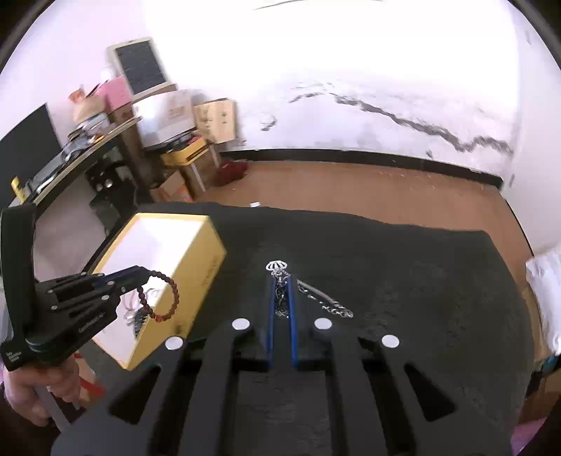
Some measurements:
<question>Estimate how far the dark cloth at column 403, row 281 lies from pixel column 317, row 395 in the physical scene.</question>
<answer>Approx. 249mm.</answer>
<question>How far away from the viewer does the dark cloth at column 403, row 281 sit?</question>
<answer>Approx. 343mm.</answer>
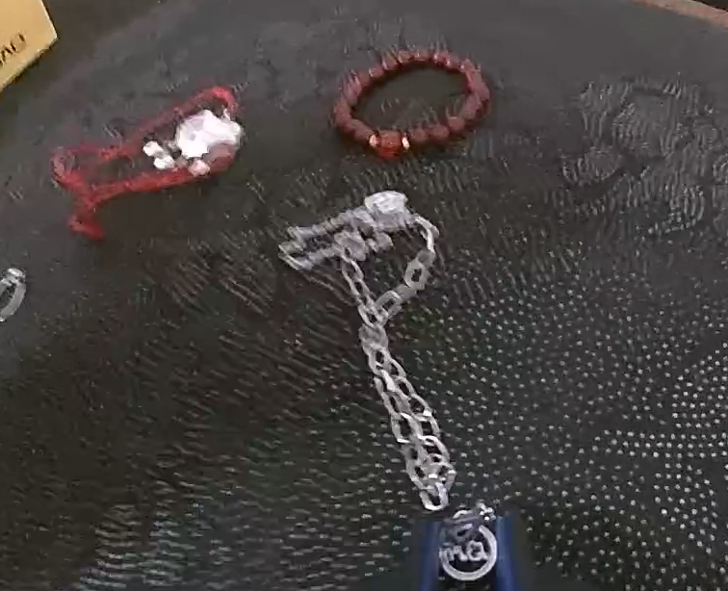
<question>Estimate how far pixel column 655, row 86 lies from pixel column 192, row 418 in the physical scene.</question>
<answer>Approx. 220mm.</answer>
<question>How far away from the viewer does pixel column 490, row 184 sit?</question>
<answer>Approx. 194mm.</answer>
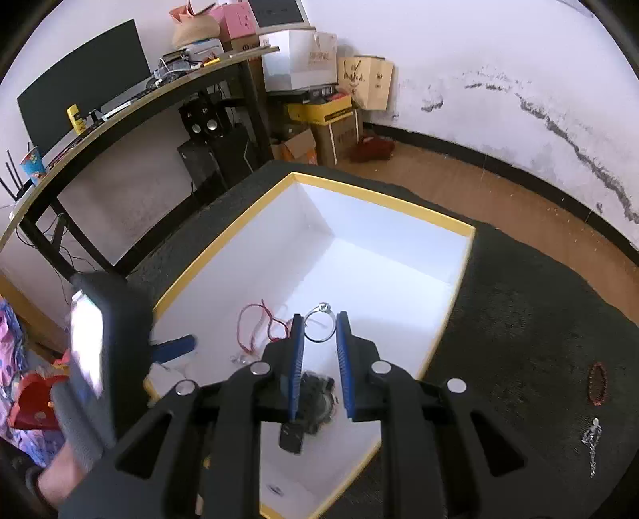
<question>Estimate how far pixel column 303, row 140 lies from pixel column 317, row 250 in the physical scene.</question>
<answer>Approx. 935mm.</answer>
<question>How far away from the viewer does pixel column 334, row 133 sit?</question>
<answer>Approx. 1195mm.</answer>
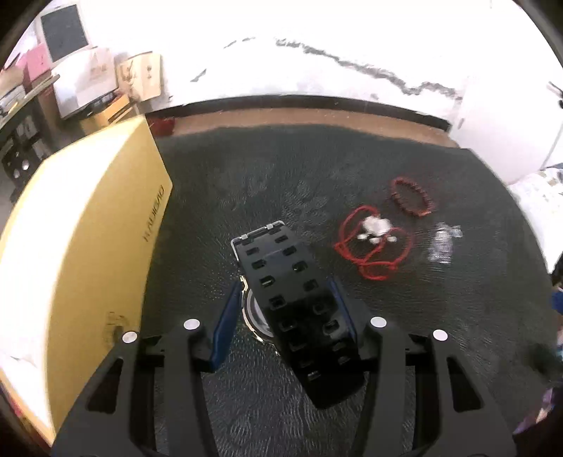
<question>Estimate how far the dark carpet at column 246, row 404 lies from the black watch at column 291, row 299 in the physical scene.</question>
<answer>Approx. 121mm.</answer>
<question>How far away from the viewer does the black watch at column 291, row 299 sit?</question>
<answer>Approx. 90mm.</answer>
